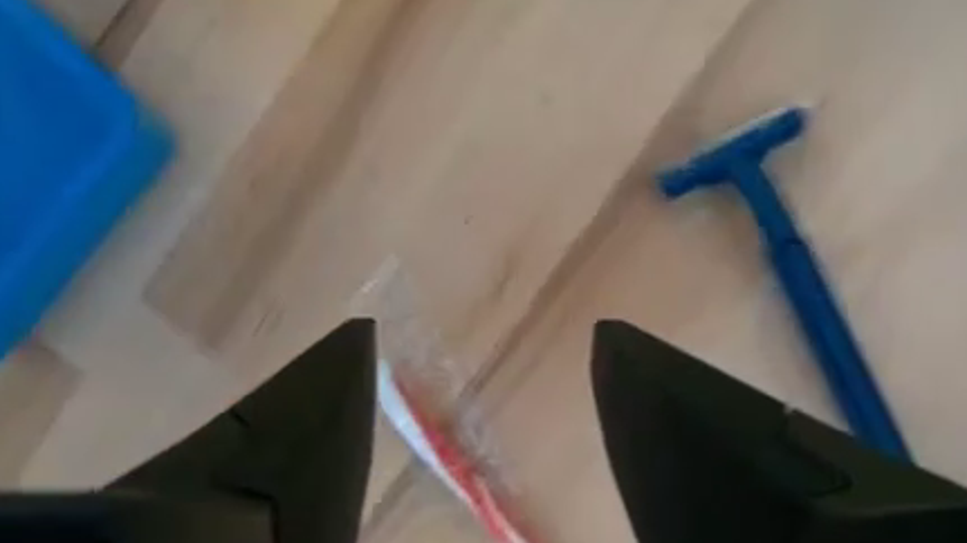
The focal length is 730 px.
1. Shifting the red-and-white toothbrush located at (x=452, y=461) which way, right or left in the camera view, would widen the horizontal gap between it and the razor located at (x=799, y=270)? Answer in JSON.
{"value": "left"}
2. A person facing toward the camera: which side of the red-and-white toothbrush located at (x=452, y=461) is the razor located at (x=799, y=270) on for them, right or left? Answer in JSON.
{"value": "left"}
